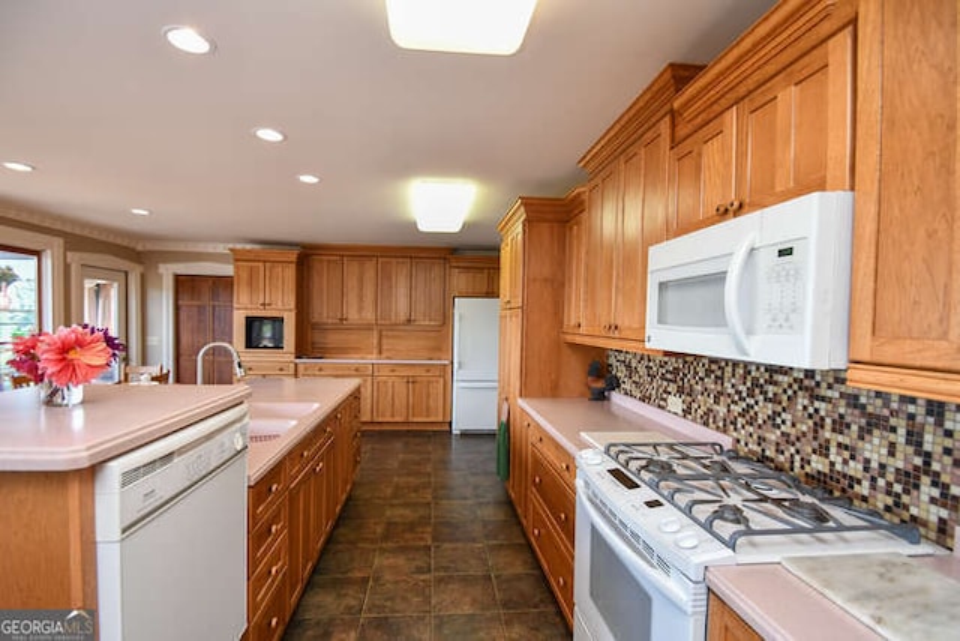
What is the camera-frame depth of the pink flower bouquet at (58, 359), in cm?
113.9
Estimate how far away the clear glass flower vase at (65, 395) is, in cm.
121.7
